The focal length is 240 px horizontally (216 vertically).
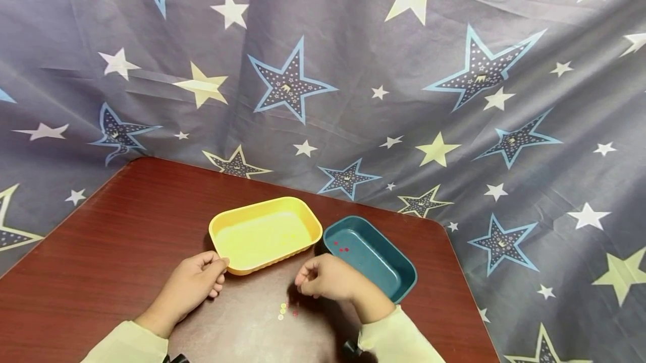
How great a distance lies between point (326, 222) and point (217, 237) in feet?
1.021

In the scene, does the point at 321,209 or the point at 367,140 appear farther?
the point at 321,209

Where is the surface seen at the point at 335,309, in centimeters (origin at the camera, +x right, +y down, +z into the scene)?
(1.5, 33.4, 57.3)

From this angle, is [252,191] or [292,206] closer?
[292,206]

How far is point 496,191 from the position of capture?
725mm

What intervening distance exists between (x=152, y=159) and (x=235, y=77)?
0.387 metres

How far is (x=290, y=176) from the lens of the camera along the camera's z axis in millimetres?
749

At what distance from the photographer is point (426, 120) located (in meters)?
0.555

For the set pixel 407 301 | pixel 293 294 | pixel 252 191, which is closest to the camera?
pixel 293 294

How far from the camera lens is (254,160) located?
0.689m

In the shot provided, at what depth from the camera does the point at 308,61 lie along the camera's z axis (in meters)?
0.484

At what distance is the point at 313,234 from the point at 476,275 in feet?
1.605

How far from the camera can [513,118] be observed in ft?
1.836

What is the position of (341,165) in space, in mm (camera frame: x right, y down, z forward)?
(37, -53, 708)

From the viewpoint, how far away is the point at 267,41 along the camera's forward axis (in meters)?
0.457

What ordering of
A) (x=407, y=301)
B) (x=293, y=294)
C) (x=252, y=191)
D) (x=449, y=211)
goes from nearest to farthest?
(x=293, y=294) < (x=407, y=301) < (x=252, y=191) < (x=449, y=211)

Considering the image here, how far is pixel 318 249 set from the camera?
25.50 inches

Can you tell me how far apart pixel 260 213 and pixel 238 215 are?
51mm

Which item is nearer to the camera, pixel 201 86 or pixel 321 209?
pixel 201 86

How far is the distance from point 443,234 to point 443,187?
0.202 m

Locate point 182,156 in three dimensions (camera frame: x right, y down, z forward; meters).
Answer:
(-0.423, -0.080, 0.703)

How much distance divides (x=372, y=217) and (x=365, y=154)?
252 millimetres

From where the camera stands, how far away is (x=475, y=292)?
0.688 metres
